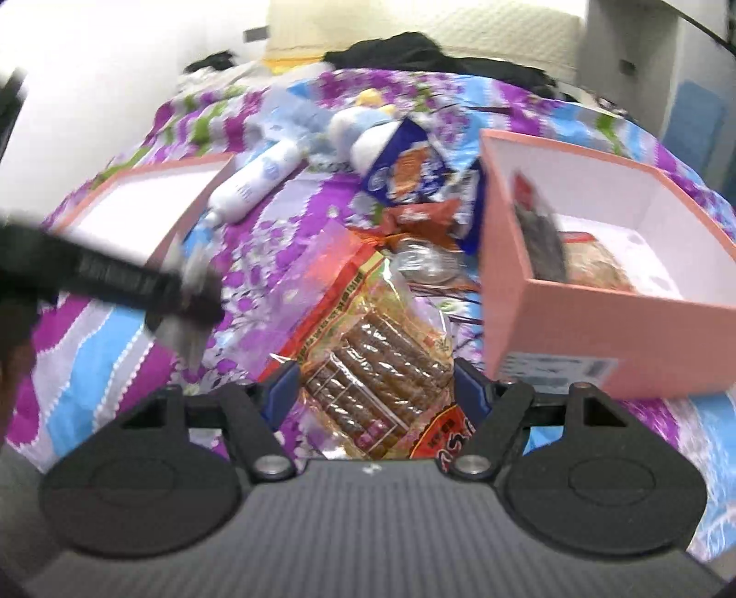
The open pink box seen at 594,318 is it farther from camera than the surface at 331,216? -> no
What depth would a depth sensor at the camera report for the surface at 438,251 (m)? Reply in plain English. -> The z-distance from the camera to the surface at 438,251 is 0.367 m.
distance camera the surface at 175,416
Use m. Reply in plain English. -> From the lens, the surface at 175,416 is about 0.067 m away.
If I'm looking through this camera, how far away is the surface at 336,11 (m)? Reply in plain English. -> The distance between the lens and the surface at 336,11 is 1.466 m.
In the actual world, the surface at 438,251 is how far from the surface at 336,11 (m)? Reply in plain English. -> The Euclidean distance from the surface at 438,251 to the surface at 336,11 measures 1.892 m.
Depth-wise, the surface at 393,94 or the surface at 491,46: which comes first? Reply in plain English. -> Out of the surface at 393,94 and the surface at 491,46, closest to the camera is the surface at 393,94.
Please compute the straight-line distance between the open pink box seen at 594,318 and the surface at 175,416. Use m. Reply in plain English. -> The segment joining the open pink box seen at 594,318 and the surface at 175,416 has a length of 0.218 m.
Between the surface at 331,216 and the surface at 387,523, what's the distance (m)? Reply in plain English. -> A straight line from the surface at 331,216 to the surface at 387,523 would be 0.438 m long.
